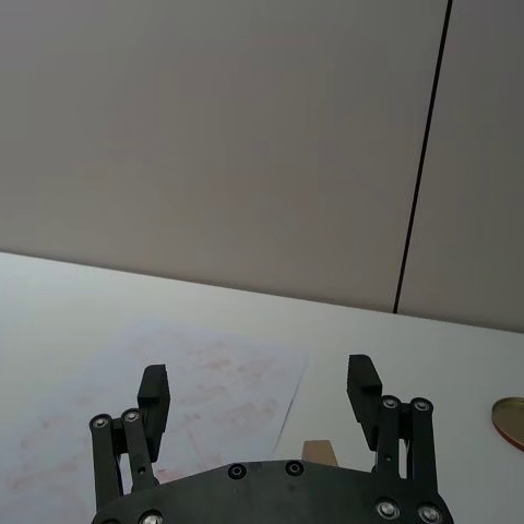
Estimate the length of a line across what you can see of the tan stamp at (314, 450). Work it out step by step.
Real size ≈ 2.1 cm
Edges: (302, 448), (333, 453)
Apparent size = √((333 − 302)² + (453 − 448)²) = 31 px
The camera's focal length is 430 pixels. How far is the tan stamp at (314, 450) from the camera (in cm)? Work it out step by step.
Depth = focal length × real size / apparent size = 430 × 2.1 / 31 = 29.1 cm
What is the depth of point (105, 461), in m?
0.135
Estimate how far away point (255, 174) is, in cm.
51.0
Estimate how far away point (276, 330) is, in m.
0.489
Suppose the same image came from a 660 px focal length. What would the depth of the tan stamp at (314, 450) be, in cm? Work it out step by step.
Depth = focal length × real size / apparent size = 660 × 2.1 / 31 = 44.7 cm
